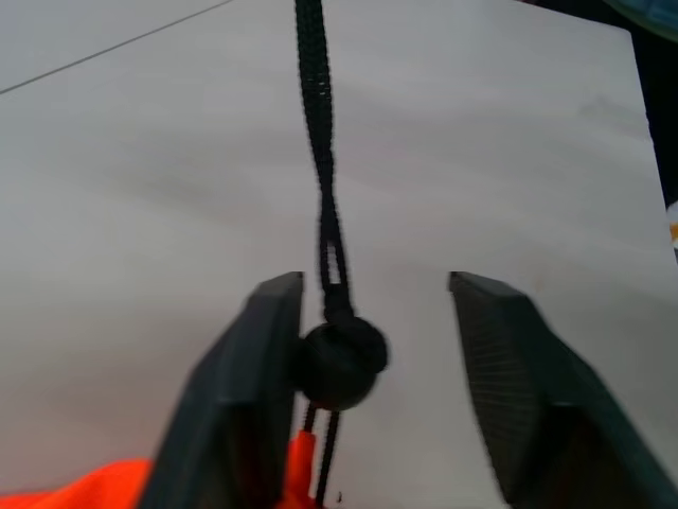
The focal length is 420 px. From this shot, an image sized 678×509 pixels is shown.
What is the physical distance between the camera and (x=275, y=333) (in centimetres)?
7.7

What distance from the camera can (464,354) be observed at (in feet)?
0.316

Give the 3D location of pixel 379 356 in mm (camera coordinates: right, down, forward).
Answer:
(8, 20, 83)

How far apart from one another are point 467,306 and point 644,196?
0.836ft

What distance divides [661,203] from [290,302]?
0.942ft

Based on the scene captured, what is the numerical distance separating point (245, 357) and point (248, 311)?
0.60 inches

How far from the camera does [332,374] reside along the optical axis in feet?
0.264

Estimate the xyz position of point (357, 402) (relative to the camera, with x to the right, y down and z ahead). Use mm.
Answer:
(4, 29, 82)

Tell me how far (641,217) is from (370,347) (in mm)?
250

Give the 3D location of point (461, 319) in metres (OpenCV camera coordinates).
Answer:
(0.028, 0.015, 0.097)

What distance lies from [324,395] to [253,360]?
0.065ft

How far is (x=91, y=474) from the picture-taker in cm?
11.8

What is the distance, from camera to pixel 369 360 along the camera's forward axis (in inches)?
3.26

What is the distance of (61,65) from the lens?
26.8 cm

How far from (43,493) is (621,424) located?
0.141m

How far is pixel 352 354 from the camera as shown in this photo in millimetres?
82

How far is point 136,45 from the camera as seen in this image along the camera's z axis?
30.2 cm

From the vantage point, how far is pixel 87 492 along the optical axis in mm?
112
